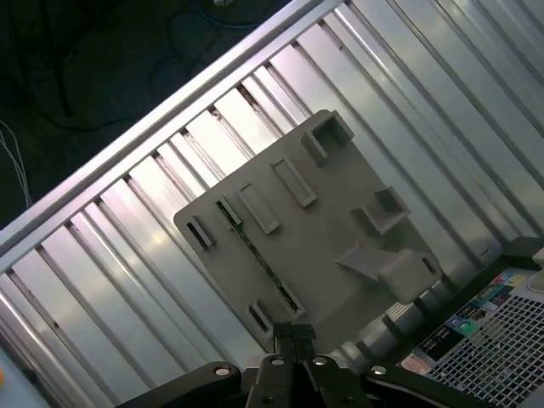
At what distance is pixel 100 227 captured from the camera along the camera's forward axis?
0.36 metres

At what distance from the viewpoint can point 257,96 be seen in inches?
14.70

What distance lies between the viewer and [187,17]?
1.21 meters

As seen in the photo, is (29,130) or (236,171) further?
(29,130)

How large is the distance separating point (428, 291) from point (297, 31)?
0.33m

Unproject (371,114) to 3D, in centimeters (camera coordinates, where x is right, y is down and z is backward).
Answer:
(11.3, -10.6, -37.7)

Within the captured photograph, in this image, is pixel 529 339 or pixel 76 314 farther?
pixel 76 314

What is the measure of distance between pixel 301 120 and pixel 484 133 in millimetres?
209

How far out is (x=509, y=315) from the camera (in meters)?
0.30

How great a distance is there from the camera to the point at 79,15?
118.7 centimetres

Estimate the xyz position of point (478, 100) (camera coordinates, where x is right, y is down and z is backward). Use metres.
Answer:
(0.238, -0.124, -0.381)

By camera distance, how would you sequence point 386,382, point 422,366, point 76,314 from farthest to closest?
point 76,314 > point 422,366 > point 386,382

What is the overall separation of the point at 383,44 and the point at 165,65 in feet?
3.33

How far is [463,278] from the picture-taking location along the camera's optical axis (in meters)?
0.37

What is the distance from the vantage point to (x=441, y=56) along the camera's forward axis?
382 millimetres

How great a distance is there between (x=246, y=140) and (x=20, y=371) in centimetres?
32.5

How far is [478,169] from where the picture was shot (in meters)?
0.38

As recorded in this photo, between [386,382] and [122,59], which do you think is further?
[122,59]

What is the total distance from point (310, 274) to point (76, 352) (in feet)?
0.87

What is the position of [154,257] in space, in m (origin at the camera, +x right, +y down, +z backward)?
(-0.126, 0.053, -0.363)

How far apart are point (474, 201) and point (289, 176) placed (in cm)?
21.3

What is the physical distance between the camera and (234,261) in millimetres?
357

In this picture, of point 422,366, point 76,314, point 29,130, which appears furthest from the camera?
point 29,130
